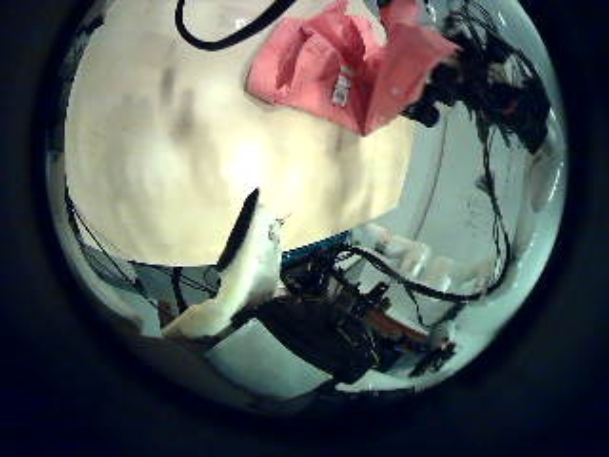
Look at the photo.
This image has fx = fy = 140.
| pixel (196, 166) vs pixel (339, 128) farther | pixel (339, 128) |
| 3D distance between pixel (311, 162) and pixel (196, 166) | 20 cm |
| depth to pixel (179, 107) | 14 cm |
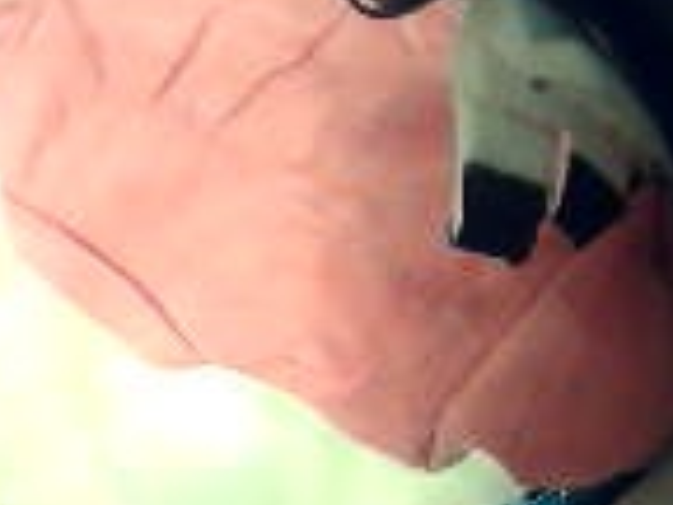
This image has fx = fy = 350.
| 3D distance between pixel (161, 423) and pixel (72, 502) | 13 cm |
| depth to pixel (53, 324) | 19 cm |
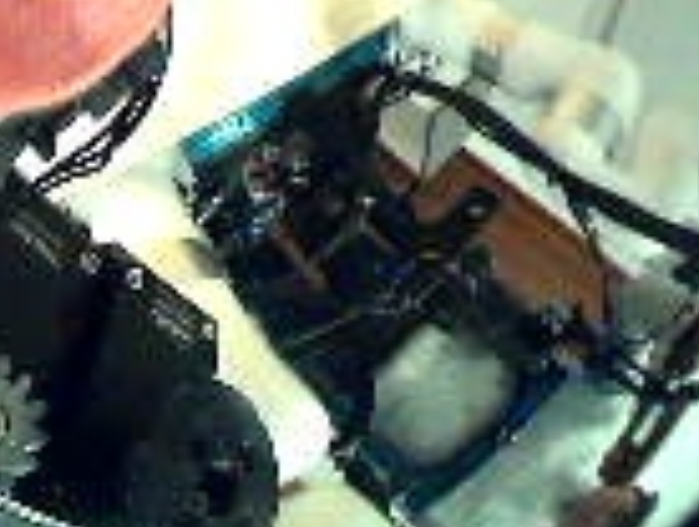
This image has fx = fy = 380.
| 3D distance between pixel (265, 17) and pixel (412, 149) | 128 cm |
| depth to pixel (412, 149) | 149 cm |
